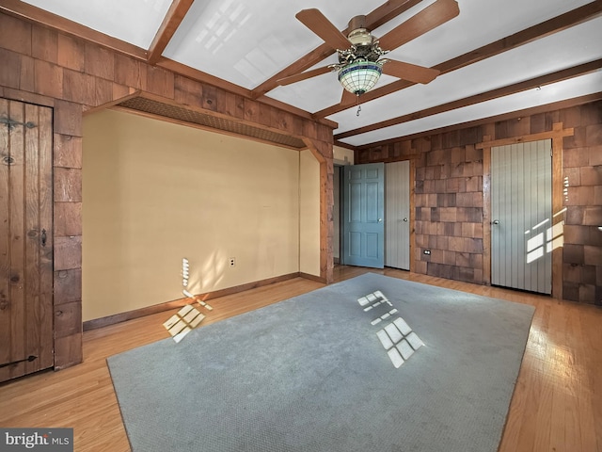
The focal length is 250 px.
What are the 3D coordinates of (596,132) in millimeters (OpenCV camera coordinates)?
(3783, -1197, 3203)

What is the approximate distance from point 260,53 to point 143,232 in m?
2.33

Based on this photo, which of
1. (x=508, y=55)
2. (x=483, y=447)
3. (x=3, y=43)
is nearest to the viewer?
(x=483, y=447)

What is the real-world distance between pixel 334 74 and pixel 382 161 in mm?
3116

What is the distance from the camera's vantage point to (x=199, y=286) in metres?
3.43

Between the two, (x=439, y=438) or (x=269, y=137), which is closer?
(x=439, y=438)

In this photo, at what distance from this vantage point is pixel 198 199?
341 centimetres

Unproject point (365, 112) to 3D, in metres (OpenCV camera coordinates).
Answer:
(0.94, -1.66, 3.67)

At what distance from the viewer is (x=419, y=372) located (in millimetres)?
1822

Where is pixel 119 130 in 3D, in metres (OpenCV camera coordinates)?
(-2.01, -1.06, 2.78)

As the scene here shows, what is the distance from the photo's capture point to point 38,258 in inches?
72.7

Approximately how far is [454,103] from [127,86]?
149 inches

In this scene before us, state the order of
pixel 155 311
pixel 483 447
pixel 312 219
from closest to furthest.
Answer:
pixel 483 447 < pixel 155 311 < pixel 312 219

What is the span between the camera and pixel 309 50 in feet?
7.15

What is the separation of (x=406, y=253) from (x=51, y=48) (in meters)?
5.45

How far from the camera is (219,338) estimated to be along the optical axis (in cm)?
234

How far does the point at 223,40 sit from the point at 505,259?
186 inches

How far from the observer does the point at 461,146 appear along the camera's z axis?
433 centimetres

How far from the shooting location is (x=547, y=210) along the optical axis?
3533 mm

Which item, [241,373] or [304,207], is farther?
[304,207]

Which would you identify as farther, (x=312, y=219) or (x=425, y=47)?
(x=312, y=219)

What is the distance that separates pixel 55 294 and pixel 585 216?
228 inches

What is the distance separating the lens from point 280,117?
11.1ft
